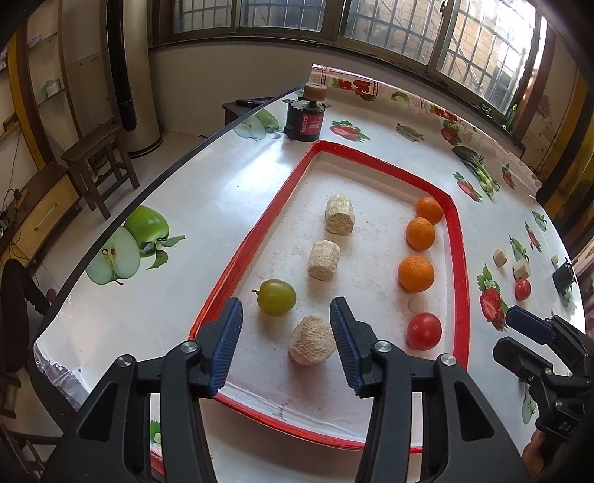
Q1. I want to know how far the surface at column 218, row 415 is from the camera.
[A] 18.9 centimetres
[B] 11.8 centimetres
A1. B

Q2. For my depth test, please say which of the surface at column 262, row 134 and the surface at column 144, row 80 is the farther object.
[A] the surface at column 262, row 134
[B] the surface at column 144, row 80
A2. B

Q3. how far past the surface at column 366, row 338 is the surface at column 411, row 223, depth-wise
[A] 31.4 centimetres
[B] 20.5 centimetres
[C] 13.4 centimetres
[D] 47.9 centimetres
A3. C

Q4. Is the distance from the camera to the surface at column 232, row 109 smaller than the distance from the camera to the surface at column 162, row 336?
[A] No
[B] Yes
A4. A

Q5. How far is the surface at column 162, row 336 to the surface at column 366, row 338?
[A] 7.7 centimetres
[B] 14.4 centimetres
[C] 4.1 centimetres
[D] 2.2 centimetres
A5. B

